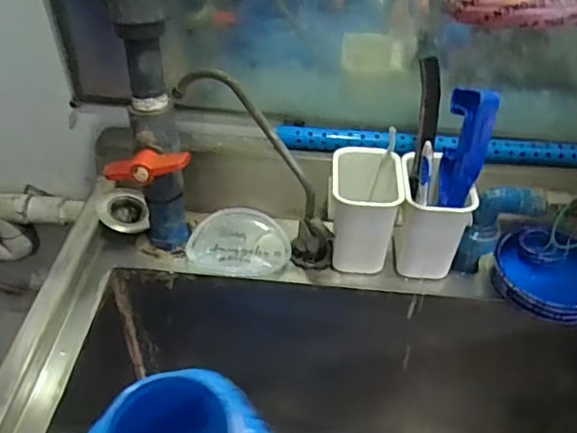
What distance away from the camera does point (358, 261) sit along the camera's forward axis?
628mm

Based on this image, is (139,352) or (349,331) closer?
(139,352)

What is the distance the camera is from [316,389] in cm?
92.6

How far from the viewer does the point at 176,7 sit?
650 millimetres

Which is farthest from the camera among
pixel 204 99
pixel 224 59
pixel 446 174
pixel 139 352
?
pixel 204 99

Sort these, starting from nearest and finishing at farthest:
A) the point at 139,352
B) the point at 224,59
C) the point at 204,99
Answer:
the point at 224,59 < the point at 139,352 < the point at 204,99

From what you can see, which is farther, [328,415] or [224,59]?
[328,415]

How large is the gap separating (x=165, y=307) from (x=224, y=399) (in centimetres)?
22.7

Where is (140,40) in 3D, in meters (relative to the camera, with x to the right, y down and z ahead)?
(-0.140, -0.167, 0.558)

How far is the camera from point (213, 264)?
660 millimetres

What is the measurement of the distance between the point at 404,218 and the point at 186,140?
280 millimetres

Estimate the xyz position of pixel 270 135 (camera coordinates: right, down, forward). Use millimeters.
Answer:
(-17, -81, 589)

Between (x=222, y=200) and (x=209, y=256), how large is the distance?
8.9 centimetres

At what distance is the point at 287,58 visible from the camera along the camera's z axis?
27.22 inches

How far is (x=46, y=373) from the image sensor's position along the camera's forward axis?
0.559 meters

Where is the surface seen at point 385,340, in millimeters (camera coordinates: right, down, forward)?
(150, 193, 919)

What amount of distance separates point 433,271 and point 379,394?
0.338 m

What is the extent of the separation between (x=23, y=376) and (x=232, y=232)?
26.6 cm

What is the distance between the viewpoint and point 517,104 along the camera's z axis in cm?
67.7

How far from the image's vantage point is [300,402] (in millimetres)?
925

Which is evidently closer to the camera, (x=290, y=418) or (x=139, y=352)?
(x=139, y=352)

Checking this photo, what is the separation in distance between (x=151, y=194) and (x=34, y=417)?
246mm

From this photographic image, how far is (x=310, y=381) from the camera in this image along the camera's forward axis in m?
0.927
